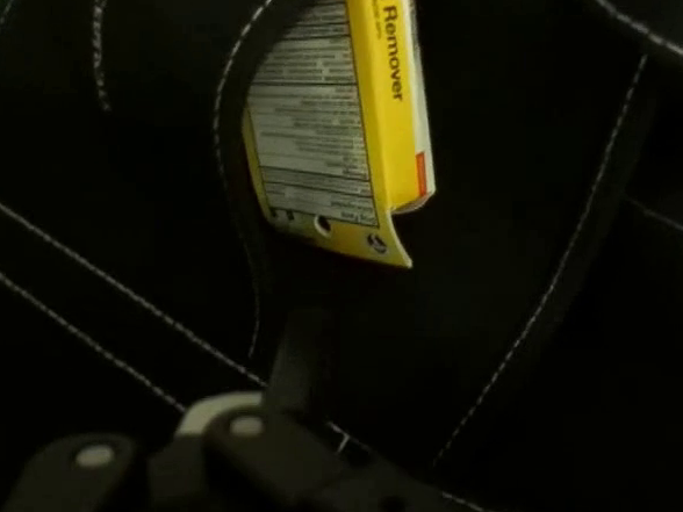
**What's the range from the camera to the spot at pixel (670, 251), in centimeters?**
24.9

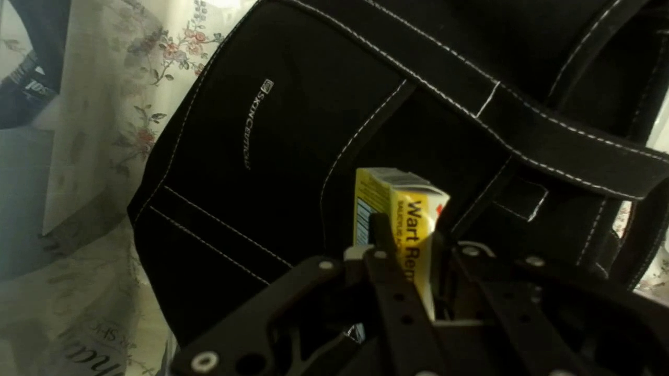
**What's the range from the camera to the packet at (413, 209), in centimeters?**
14.8

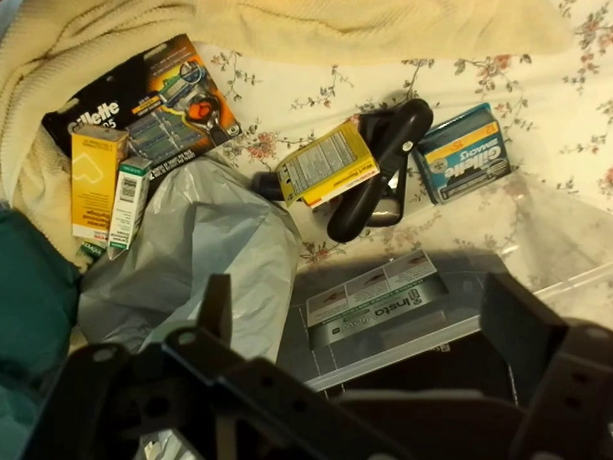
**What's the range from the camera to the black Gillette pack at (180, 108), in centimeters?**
53.2

